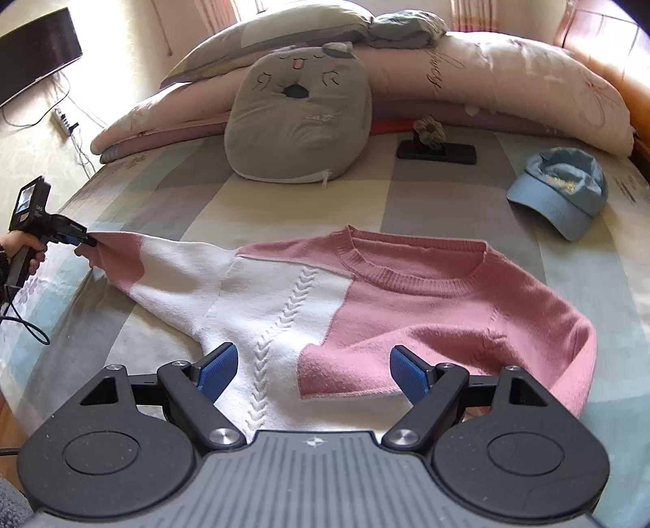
depth reading for point (368,373) (inches):
8.7
point (274,358) depth estimate (inches):
11.6
spatial distance point (539,366) to point (212,273) (inches):
16.8
nearer of point (539,366) and point (212,273):
point (539,366)
point (157,226) distance from viewpoint (inches):
21.8
